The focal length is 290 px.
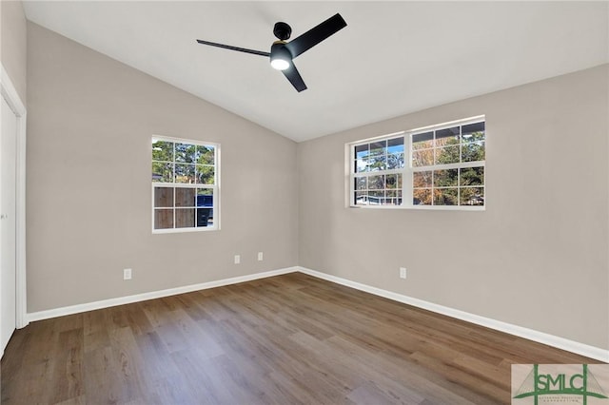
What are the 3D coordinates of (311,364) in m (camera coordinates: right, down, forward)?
(0.06, 1.27, 2.28)

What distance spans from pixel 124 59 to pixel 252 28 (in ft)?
6.62

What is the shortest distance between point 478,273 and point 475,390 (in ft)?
4.60

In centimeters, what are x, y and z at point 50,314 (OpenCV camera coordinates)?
(-281, 124, 322)

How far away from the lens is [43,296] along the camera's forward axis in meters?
3.19

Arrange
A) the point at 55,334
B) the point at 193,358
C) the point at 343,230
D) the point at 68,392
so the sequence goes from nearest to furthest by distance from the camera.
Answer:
the point at 68,392 < the point at 193,358 < the point at 55,334 < the point at 343,230

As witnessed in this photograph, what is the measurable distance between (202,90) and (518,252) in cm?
425

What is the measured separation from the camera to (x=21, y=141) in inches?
116

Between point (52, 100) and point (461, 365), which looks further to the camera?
point (52, 100)

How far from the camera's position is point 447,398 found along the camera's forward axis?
73.8 inches

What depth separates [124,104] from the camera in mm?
3699

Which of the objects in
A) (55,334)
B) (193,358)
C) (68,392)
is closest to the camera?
(68,392)

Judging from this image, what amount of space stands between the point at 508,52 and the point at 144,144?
4.11m

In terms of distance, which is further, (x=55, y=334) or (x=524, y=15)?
(x=55, y=334)

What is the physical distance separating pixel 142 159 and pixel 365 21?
3.14 meters

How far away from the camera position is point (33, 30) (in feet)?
10.4

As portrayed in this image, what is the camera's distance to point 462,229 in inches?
126

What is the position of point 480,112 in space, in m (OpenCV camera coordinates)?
(1.85, -0.95, 3.06)

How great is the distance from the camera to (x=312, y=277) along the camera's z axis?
16.3ft

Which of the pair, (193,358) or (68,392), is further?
(193,358)

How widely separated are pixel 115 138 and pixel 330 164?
3021 millimetres

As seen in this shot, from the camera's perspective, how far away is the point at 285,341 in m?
2.66

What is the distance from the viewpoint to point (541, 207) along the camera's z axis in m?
2.66
